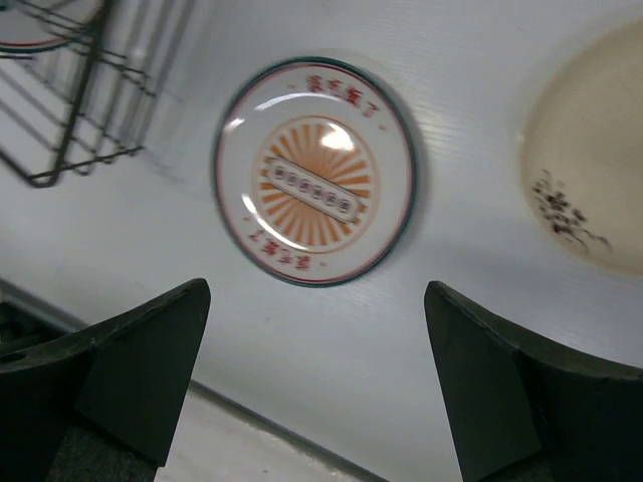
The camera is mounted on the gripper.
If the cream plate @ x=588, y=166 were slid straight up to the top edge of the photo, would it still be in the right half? Yes
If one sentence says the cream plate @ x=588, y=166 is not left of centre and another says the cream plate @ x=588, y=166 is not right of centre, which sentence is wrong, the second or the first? The second
